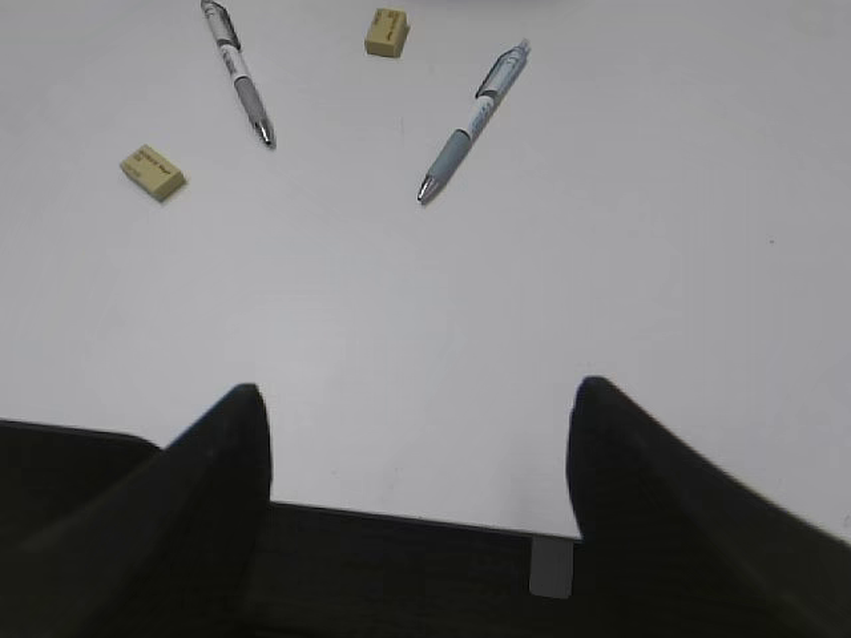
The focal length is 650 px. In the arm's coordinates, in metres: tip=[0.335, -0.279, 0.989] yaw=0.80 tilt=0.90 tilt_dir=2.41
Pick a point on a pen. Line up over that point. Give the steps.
Pen: pixel (509, 65)
Going straight down, the gripper lands at: (446, 602)
Gap right in the image ≈ 0.054 m
Gap up in the image ≈ 0.292 m
Image right, in the arm's axes = (cos(yaw), sin(yaw)) = (cos(0.80), sin(0.80)) = (0.697, 0.717)
Image up, in the arm's axes = (-sin(yaw), cos(yaw)) = (-0.717, 0.697)
Move = gap right * image right + gap up * image up = 0.054 * (0.697, 0.717) + 0.292 * (-0.717, 0.697) = (-0.172, 0.242) m
New position = tip + move = (0.335, -0.279) + (-0.172, 0.242) = (0.163, -0.037) m
Distance to move = sqrt((-0.172)^2 + 0.242^2) = 0.297 m
Lined up already (within 0.02 m)? 0.297 >= 0.02, so no
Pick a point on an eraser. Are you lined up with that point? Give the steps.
Eraser: pixel (146, 166)
Going straight down, the gripper lands at: (446, 602)
Gap right in the image ≈ -0.167 m
Gap up in the image ≈ 0.214 m
Image right, in the arm's axes = (cos(yaw), sin(yaw)) = (cos(0.80), sin(0.80)) = (0.697, 0.717)
Image up, in the arm's axes = (-sin(yaw), cos(yaw)) = (-0.717, 0.697)
Move = gap right * image right + gap up * image up = -0.167 * (0.697, 0.717) + 0.214 * (-0.717, 0.697) = (-0.270, 0.029) m
New position = tip + move = (0.335, -0.279) + (-0.270, 0.029) = (0.065, -0.250) m
Distance to move = sqrt((-0.270)^2 + 0.029^2) = 0.272 m
Lined up (within 0.02 m)? 0.272 >= 0.02, so no
